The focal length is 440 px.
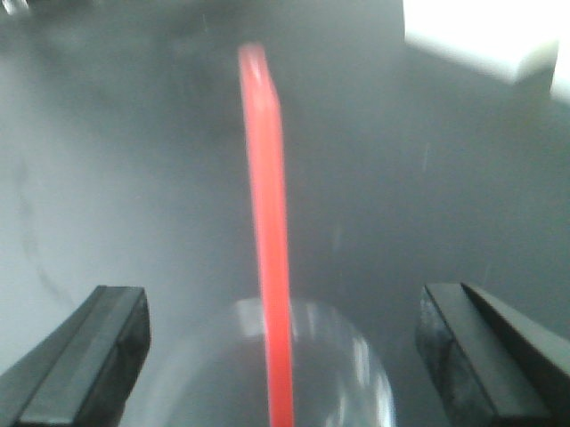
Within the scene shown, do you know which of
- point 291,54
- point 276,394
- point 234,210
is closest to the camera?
point 276,394

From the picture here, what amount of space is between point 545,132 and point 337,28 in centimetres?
26.8

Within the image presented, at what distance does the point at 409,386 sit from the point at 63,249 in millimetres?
191

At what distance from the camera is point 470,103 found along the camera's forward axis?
1.110 feet

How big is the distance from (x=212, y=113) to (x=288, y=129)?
0.07 metres

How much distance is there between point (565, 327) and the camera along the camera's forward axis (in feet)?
0.61

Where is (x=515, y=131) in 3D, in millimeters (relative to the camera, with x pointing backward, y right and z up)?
(-305, 159, 47)

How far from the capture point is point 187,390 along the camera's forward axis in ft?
0.58

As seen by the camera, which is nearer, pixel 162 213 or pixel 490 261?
pixel 490 261

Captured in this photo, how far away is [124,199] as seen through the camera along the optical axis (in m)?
0.28

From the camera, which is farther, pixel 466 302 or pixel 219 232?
pixel 219 232

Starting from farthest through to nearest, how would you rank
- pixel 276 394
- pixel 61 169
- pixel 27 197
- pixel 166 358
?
1. pixel 61 169
2. pixel 27 197
3. pixel 166 358
4. pixel 276 394

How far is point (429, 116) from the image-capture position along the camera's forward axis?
12.96 inches

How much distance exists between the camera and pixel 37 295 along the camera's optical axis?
22.0 cm

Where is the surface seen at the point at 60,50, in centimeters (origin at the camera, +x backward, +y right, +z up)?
(-49.8, -25.1, 16.7)

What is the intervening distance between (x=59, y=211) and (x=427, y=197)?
223mm

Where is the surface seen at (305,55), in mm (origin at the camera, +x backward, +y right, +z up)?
(-443, 21, 144)

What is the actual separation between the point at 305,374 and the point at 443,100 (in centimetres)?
25.2

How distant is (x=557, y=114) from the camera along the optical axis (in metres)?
0.32

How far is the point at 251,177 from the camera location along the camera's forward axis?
0.942 feet

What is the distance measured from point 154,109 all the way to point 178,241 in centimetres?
16.9

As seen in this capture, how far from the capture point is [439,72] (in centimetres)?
38.3
